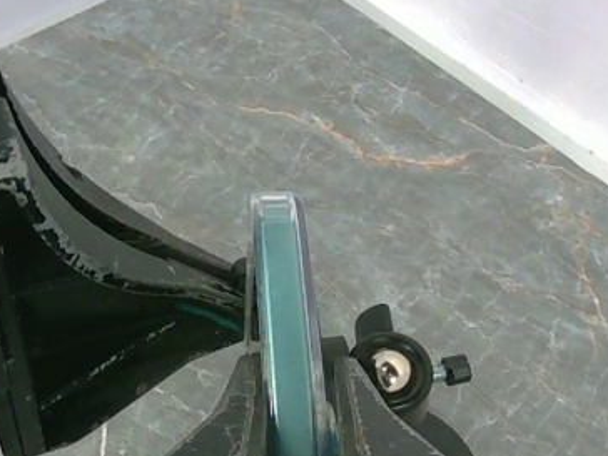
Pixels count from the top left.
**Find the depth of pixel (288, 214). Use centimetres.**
13.1 cm

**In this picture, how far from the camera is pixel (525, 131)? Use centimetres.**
50.2 cm

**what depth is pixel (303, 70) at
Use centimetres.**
54.6 cm

